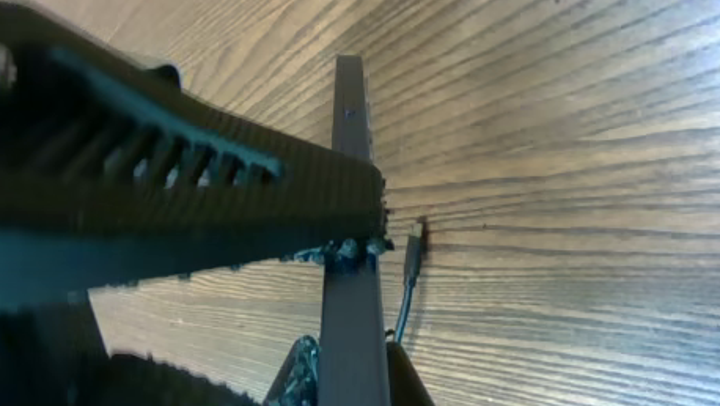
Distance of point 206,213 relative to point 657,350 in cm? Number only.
19.6
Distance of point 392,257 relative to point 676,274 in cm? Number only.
14.1
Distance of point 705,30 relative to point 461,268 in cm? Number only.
14.3
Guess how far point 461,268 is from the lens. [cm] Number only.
25.7
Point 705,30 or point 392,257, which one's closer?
point 705,30
